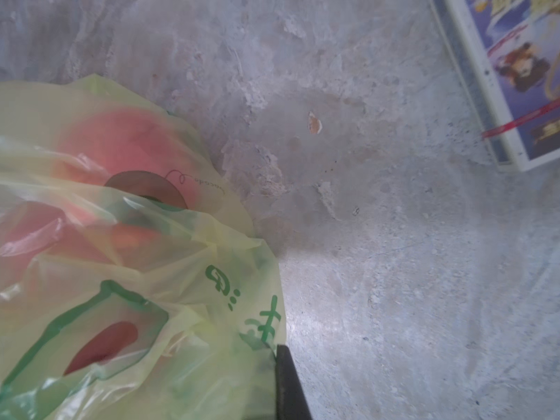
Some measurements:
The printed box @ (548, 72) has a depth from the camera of 98 mm.
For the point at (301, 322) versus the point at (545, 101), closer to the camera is the point at (545, 101).
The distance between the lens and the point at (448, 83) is 124 mm.
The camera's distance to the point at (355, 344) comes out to 157 mm.
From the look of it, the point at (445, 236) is 134 mm from the camera.
